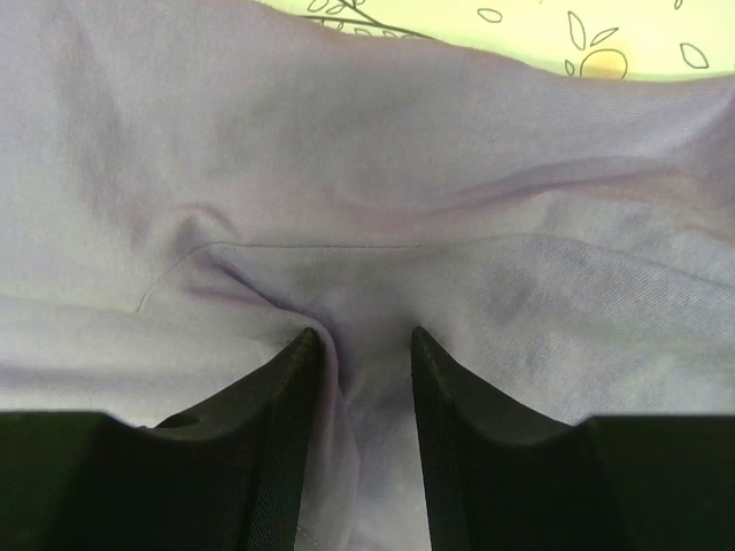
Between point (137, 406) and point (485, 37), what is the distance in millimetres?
170

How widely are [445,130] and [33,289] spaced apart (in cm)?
14.8

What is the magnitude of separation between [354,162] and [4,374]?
0.494 feet

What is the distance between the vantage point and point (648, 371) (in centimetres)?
15.1

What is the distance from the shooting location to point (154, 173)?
14.1 centimetres

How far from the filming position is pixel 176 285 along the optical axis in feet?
0.49

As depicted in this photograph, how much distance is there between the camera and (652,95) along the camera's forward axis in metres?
0.13

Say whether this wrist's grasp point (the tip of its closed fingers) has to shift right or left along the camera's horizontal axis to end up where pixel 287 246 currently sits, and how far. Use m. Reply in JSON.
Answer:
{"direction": "left", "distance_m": 0.024}

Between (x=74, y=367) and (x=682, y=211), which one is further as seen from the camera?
(x=74, y=367)

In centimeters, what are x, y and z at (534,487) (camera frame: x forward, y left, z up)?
(4.6, -1.7, -2.1)

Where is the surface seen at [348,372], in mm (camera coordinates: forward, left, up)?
(158, 7, -32)

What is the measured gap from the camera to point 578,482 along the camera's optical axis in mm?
37

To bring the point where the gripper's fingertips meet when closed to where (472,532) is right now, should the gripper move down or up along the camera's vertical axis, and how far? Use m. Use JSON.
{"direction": "down", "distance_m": 0.019}

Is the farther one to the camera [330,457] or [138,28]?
[330,457]

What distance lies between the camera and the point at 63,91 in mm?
136

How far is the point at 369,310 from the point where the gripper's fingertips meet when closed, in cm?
0.9

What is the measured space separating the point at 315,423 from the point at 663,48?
0.16m

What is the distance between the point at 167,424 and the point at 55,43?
0.412 ft

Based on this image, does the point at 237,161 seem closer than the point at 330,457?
Yes

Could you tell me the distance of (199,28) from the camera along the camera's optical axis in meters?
0.13

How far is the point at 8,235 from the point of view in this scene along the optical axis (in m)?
0.15

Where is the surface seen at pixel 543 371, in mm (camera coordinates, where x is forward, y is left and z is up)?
(151, -59, -30)

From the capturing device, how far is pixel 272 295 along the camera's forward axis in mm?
150

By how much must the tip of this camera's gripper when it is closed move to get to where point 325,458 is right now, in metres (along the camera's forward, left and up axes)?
(0.014, 0.014, -0.045)

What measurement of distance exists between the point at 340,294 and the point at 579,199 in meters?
0.08
